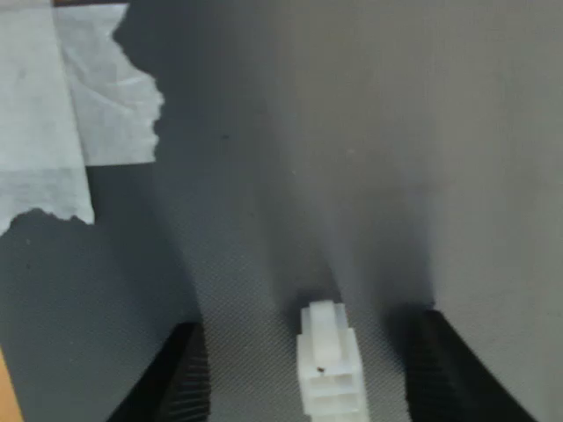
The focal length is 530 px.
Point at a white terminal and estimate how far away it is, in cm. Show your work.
Location: (329, 360)
Edge pixels: (298, 367), (360, 359)
Size in the image = √((360 - 298)² + (367 - 359)²) = 63 px
Real size ≈ 1.2 cm
Distance from the camera = focal length · real size / size in the image = 530 · 1.2 / 63 = 10.1 cm
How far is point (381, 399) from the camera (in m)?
0.13
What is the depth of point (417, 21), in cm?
10.0
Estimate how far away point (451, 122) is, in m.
0.11
